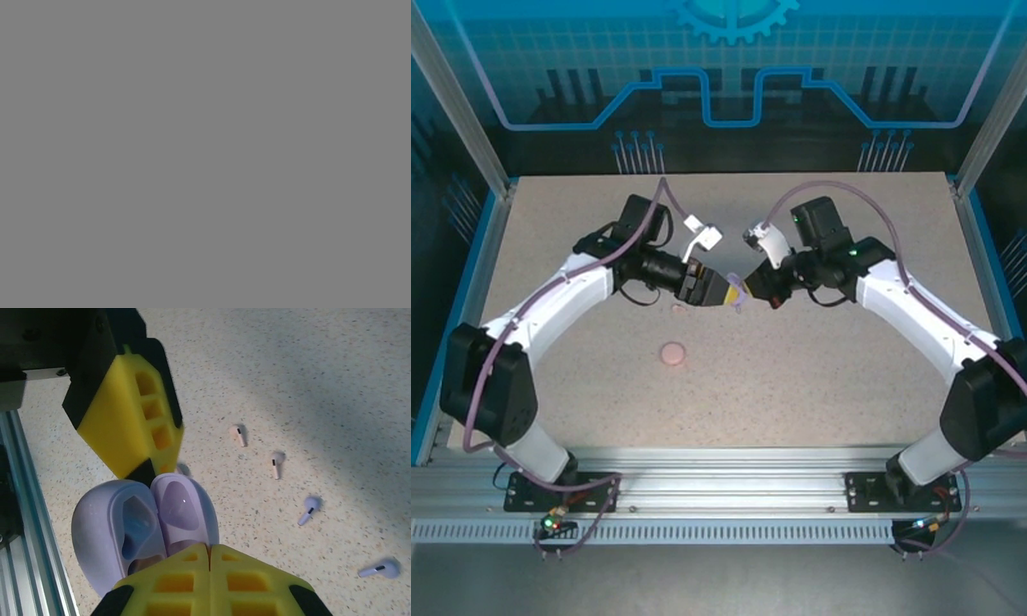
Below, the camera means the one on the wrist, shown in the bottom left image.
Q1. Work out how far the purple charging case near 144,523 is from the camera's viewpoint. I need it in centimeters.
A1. About 8.8 cm.

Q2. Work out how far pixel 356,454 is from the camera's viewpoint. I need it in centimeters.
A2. About 27.9 cm.

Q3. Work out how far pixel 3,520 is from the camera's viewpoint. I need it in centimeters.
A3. About 37.7 cm.

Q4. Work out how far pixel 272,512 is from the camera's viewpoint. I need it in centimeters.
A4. About 28.6 cm.

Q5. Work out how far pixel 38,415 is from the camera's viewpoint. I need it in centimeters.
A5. About 47.2 cm.

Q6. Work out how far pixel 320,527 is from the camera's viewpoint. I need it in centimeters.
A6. About 26.5 cm.

